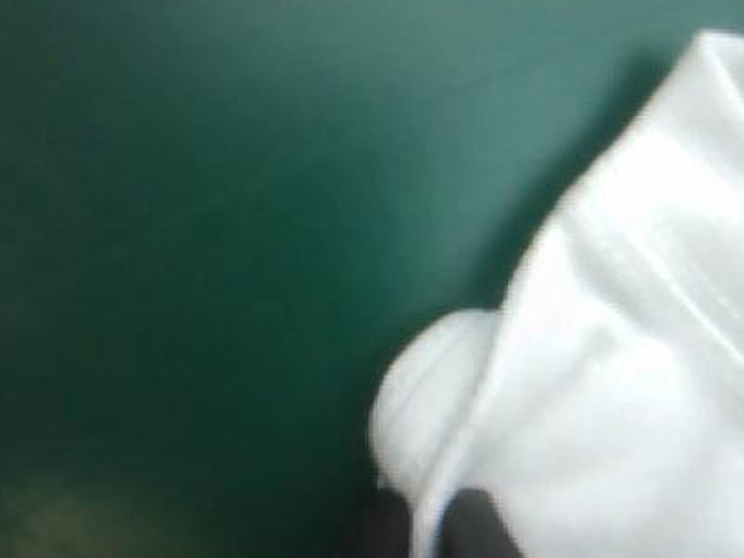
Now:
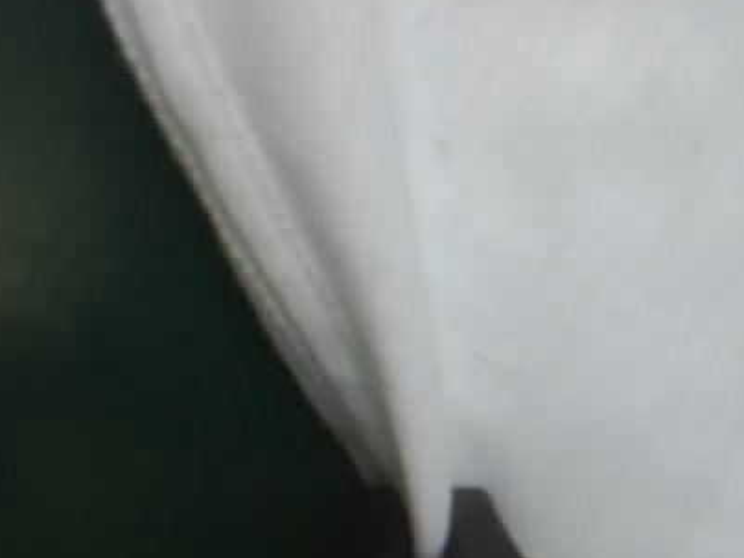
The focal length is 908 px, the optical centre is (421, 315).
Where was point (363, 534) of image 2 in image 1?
on the gripper
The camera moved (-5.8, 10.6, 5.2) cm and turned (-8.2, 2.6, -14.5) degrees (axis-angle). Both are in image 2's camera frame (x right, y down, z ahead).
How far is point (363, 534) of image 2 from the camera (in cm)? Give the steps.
Same point in image 1: it moves with the camera, so can't triangulate
Depth by eye: about 10.1 cm
